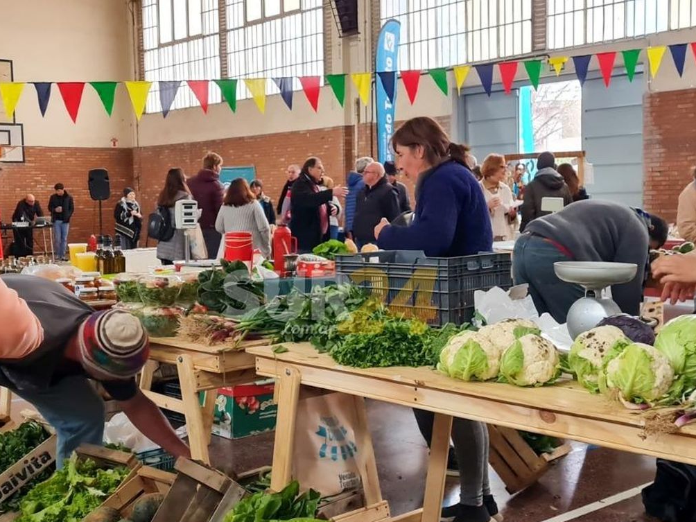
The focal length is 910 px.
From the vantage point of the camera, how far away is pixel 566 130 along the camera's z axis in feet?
43.6

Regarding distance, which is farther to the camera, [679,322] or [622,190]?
[622,190]

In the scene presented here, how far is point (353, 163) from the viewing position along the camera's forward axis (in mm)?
15633

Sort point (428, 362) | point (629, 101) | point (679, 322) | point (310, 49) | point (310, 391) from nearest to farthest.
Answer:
point (679, 322), point (428, 362), point (310, 391), point (629, 101), point (310, 49)

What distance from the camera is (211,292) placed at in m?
3.89

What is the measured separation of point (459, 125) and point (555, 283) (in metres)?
10.5

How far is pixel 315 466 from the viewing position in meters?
3.56

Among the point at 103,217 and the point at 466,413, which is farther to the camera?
the point at 103,217

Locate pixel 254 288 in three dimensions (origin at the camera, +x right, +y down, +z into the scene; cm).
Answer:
(-40, 12, 392)

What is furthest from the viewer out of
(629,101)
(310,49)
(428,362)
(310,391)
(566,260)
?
(310,49)

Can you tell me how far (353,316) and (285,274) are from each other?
1.31m

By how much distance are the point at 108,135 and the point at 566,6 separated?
11739 millimetres

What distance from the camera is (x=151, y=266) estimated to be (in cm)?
638

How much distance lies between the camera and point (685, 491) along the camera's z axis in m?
3.69

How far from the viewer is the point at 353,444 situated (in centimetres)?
360

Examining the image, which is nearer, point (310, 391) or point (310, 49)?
point (310, 391)

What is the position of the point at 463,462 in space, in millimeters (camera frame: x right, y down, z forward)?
(462, 807, 3621)

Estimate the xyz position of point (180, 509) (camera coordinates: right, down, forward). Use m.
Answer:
(-0.51, 0.76, 2.76)

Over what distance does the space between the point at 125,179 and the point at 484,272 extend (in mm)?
18829

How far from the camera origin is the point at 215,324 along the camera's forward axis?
3.58m

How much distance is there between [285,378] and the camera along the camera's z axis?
10.2ft

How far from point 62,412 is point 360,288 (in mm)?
1200

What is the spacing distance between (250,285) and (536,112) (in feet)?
34.3
